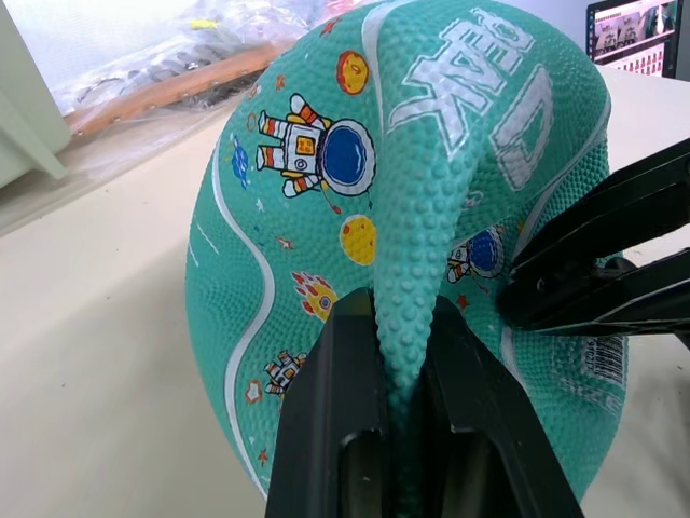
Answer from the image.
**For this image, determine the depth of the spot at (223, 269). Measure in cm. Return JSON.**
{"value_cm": 13.3}

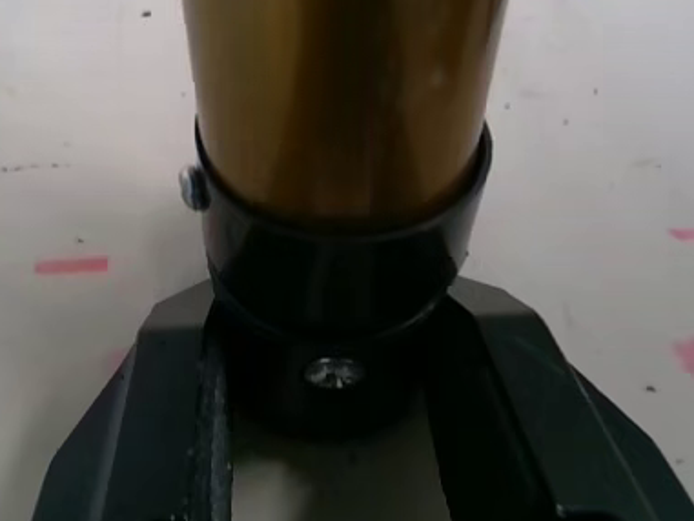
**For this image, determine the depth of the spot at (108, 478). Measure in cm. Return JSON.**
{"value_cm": 5.9}

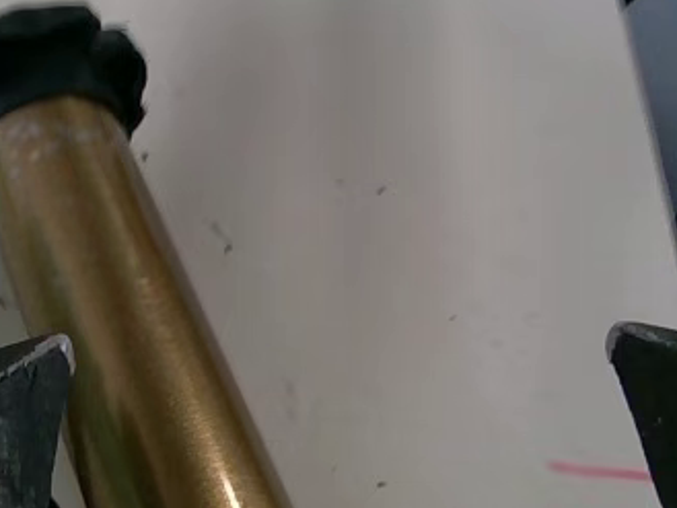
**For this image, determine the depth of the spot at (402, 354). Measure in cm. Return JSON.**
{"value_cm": 17.2}

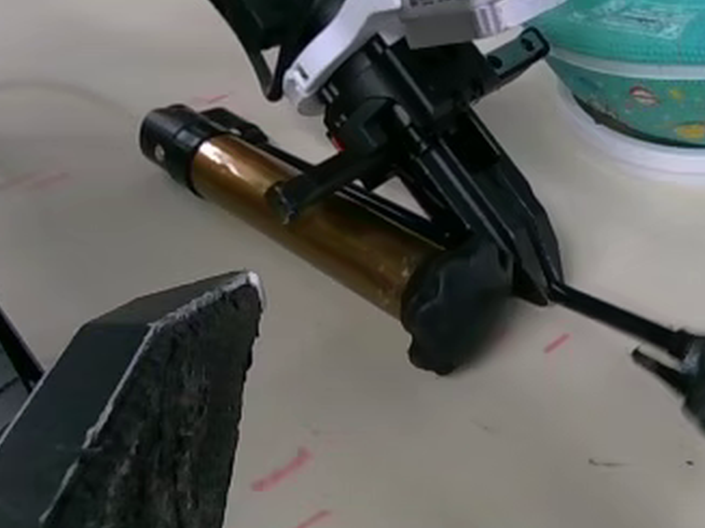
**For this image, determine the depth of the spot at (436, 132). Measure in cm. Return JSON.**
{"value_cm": 28.3}

